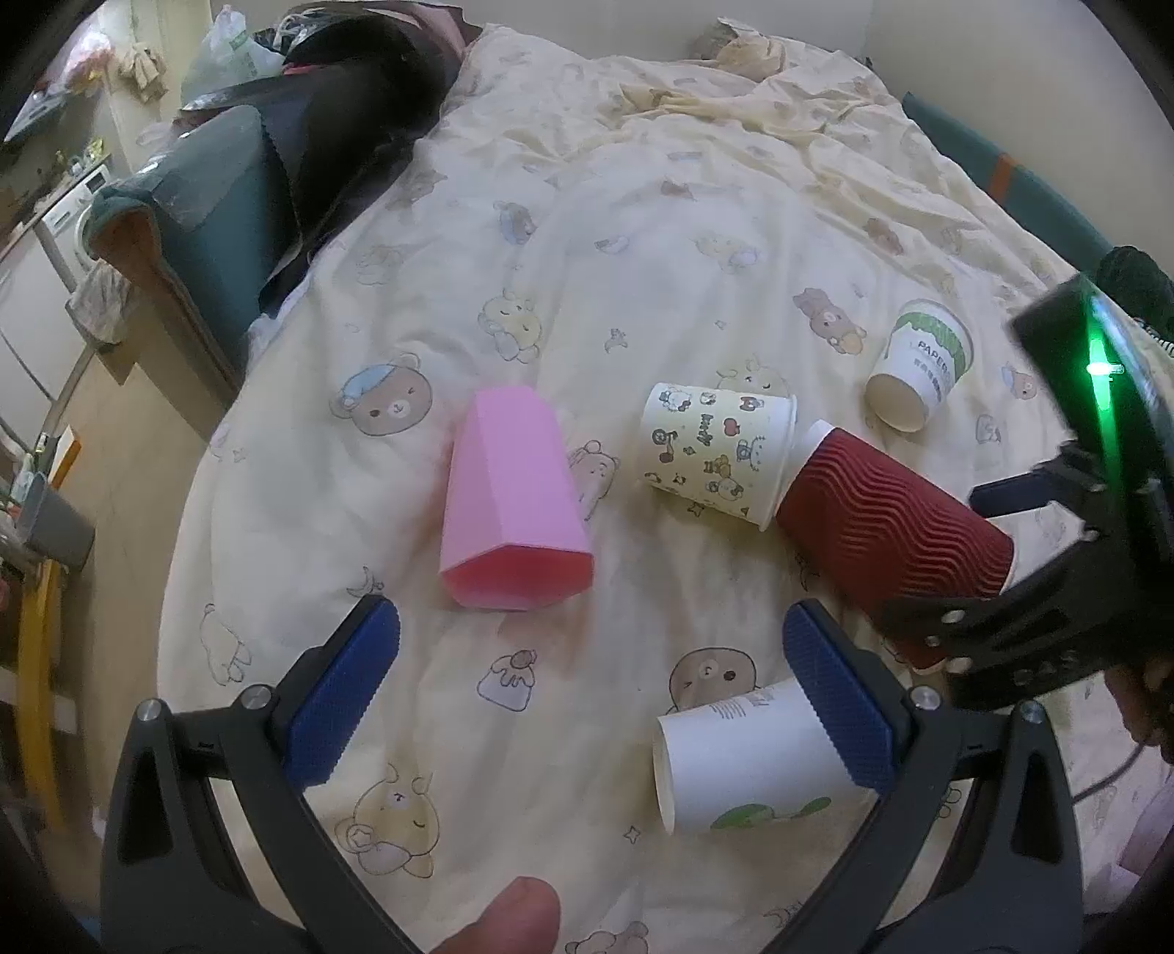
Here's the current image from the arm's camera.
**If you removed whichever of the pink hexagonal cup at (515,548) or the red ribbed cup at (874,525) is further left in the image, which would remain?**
the red ribbed cup

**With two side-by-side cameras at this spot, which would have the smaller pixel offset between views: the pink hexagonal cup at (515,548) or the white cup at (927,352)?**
the white cup

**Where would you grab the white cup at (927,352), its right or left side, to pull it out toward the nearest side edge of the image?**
right

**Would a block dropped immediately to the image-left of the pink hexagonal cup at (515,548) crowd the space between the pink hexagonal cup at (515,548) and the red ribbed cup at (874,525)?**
no

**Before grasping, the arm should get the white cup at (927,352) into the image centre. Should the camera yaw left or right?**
right

